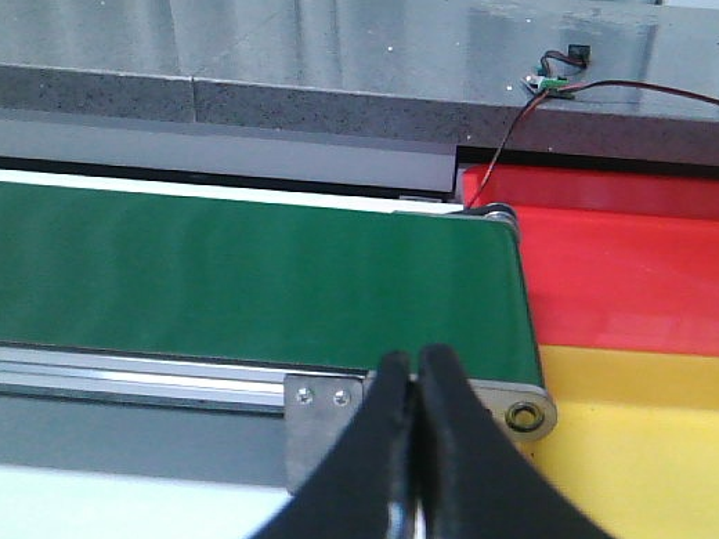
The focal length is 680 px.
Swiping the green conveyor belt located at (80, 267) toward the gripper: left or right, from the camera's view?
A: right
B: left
A
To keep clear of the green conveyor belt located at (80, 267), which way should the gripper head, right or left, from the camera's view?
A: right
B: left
A
